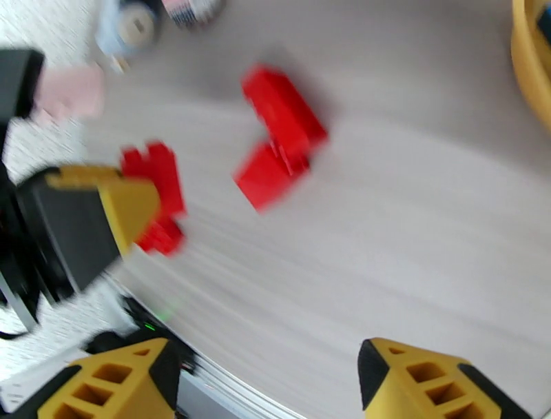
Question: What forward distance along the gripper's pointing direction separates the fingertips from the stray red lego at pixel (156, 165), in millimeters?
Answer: 80 millimeters

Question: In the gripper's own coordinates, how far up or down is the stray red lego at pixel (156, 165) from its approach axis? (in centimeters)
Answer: up 4.1 centimeters

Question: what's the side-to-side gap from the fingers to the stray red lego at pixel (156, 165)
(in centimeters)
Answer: left 6.4 centimeters

